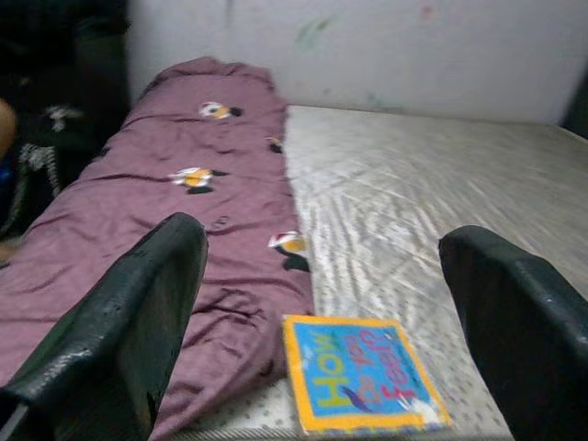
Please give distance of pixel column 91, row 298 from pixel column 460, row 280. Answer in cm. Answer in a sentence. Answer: As the crow flies, pixel column 91, row 298 to pixel column 460, row 280 is 8.3 cm.
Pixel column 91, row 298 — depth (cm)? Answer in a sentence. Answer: From the lens, pixel column 91, row 298 is about 6.2 cm away.
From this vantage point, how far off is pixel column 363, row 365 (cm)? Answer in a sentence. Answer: The camera is separated from pixel column 363, row 365 by 47.4 cm.
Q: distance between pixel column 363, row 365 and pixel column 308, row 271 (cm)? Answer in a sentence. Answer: The distance of pixel column 363, row 365 from pixel column 308, row 271 is about 18.6 cm.
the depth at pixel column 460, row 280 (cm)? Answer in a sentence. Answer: From the viewpoint of this photo, pixel column 460, row 280 is 9.5 cm away.
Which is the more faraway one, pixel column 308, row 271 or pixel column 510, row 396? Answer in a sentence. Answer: From the camera's viewpoint, the farther of pixel column 308, row 271 and pixel column 510, row 396 is pixel column 308, row 271.
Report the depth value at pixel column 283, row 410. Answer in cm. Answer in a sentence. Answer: From where the picture was taken, pixel column 283, row 410 is about 41.9 cm away.
